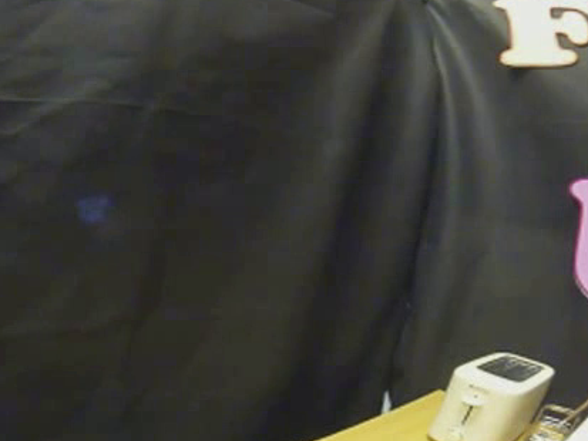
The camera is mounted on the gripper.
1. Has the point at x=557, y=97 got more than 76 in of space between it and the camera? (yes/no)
no
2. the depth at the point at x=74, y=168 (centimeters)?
57.3 cm
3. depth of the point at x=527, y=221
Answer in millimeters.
819 mm
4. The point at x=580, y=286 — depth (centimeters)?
70.7 cm
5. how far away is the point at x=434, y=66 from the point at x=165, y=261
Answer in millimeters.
847 mm
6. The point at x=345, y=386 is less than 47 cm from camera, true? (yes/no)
no
